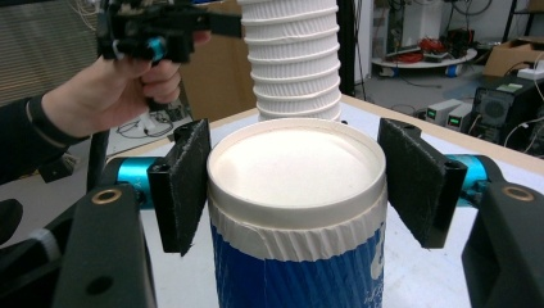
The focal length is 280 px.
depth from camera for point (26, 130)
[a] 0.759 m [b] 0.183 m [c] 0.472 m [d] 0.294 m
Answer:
[d]
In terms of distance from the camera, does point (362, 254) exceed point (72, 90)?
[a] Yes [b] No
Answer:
[b]
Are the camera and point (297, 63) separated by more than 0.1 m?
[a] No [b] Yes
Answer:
[b]
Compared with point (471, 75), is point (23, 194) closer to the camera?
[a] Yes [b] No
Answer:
[a]
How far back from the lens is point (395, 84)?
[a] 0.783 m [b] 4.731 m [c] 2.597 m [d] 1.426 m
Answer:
[c]
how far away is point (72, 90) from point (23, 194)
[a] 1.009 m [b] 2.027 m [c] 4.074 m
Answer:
[b]
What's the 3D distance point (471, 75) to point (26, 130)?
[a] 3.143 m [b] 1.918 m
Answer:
[a]
